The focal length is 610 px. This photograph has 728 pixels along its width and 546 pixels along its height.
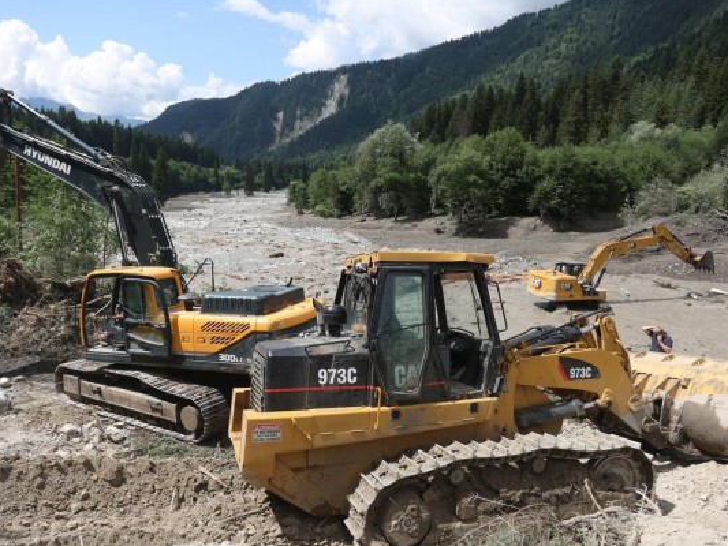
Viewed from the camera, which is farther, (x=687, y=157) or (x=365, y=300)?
(x=687, y=157)

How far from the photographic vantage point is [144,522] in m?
5.40

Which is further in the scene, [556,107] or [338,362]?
[556,107]

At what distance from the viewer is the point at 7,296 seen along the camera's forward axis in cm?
1249

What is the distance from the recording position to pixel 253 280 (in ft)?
69.3

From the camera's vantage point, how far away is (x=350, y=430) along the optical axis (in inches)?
200

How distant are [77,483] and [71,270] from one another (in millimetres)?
9491

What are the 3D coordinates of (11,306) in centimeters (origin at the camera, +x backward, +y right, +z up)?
(-1240, -711, -68)

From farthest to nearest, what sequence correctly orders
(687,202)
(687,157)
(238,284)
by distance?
(687,157) → (687,202) → (238,284)

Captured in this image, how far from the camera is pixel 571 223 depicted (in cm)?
3943

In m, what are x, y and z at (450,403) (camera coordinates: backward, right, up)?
(-5.32, 0.75, -1.14)

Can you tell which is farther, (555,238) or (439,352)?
(555,238)

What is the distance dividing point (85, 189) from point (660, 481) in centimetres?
935

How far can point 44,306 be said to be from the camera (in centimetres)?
1246

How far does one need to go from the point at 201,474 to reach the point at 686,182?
4439 cm

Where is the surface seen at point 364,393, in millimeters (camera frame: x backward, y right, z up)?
(-5171, 1, -1026)

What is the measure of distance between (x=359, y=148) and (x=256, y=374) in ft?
168

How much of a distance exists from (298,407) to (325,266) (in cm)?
1991

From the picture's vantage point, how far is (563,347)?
6.38m

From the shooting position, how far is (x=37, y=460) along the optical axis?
6.22m

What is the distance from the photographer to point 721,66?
2423 inches

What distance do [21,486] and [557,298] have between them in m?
13.5

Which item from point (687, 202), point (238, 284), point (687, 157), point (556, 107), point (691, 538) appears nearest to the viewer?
point (691, 538)
